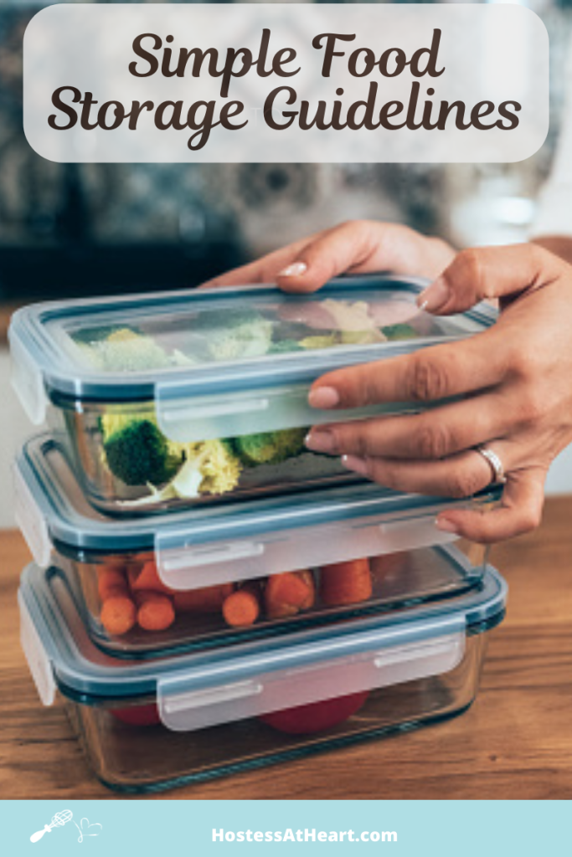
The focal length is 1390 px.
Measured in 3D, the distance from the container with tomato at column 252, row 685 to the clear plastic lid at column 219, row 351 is 150 mm.
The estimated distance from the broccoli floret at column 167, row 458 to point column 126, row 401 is 33 mm.
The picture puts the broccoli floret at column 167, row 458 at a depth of 587 mm.
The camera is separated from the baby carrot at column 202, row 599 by 616 mm.
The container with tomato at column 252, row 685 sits 619 mm from the camera.
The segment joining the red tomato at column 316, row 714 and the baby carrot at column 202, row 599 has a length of 80 mm.
